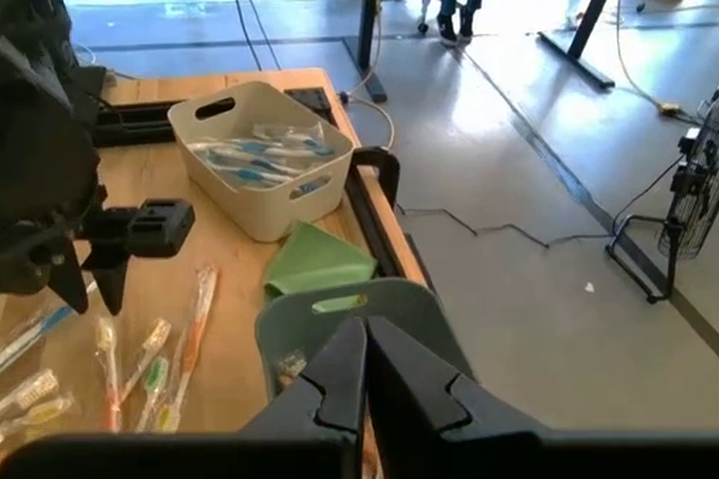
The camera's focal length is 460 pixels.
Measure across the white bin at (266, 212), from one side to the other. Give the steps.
Actual span ≈ 15.4 cm
Edge pixels: (214, 199), (302, 106)
Apparent span = √((302 - 214)² + (199 - 106)²) = 128 px
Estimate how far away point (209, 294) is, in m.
0.440
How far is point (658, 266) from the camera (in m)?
1.634
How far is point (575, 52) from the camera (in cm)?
280.1
